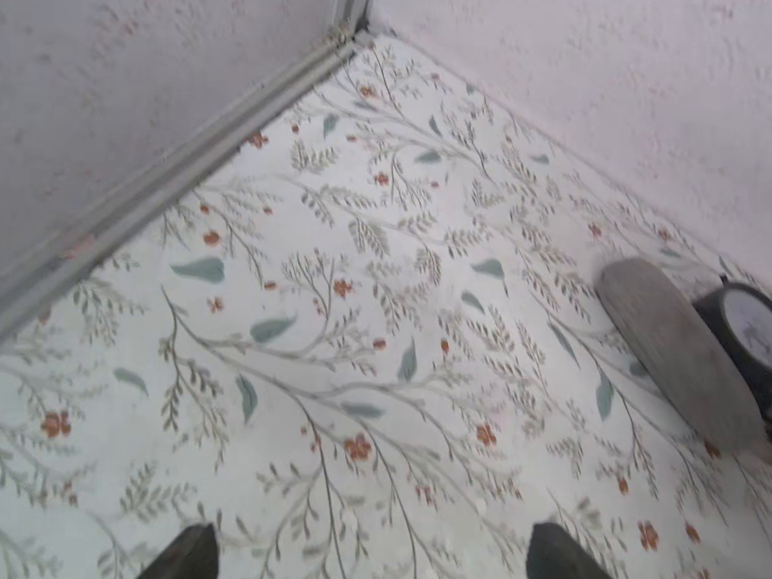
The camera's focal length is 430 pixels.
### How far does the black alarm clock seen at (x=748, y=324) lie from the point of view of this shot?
roughly 14.6 in

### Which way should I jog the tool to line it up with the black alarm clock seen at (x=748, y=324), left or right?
right

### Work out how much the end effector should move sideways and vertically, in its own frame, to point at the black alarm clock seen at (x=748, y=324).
12.4 in to the right, then 3.7 in down

